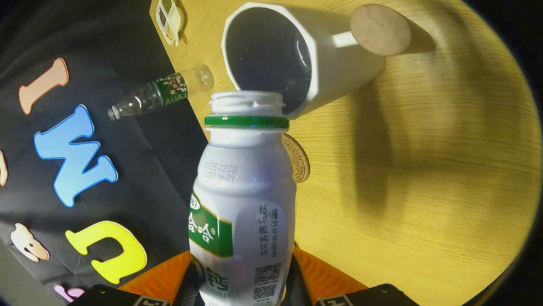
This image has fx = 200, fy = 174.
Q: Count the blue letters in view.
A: One blue letter
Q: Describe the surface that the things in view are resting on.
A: They are on a light wood-grain surface that is partly covered by a black cloth or mat.
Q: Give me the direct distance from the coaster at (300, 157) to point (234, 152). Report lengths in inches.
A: 8.1 inches
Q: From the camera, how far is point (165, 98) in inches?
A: 13.4 inches
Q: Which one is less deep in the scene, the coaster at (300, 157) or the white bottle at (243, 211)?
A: the white bottle
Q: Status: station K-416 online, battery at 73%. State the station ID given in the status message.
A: The station ID is K-416.
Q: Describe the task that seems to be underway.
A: The gripper seems to be holding or picking up a bottle.
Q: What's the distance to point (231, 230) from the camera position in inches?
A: 3.0 inches
